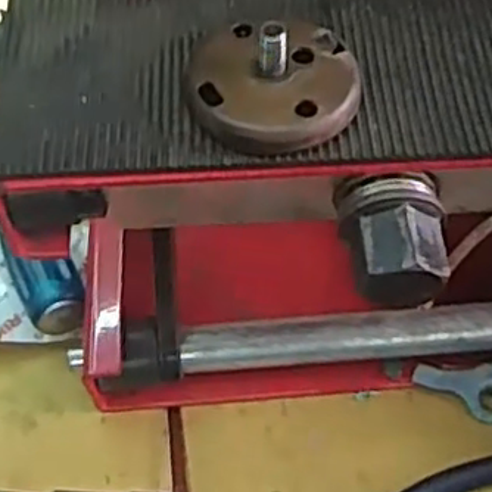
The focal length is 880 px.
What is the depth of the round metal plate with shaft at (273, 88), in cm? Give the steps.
Opposite edges: (183, 88), (363, 88)
Physical span ≈ 5.0 cm
Apparent span = 363 - 183 = 180 px
Distance = focal length × physical span / apparent span = 880 × 5.0 / 180 = 24.4 cm
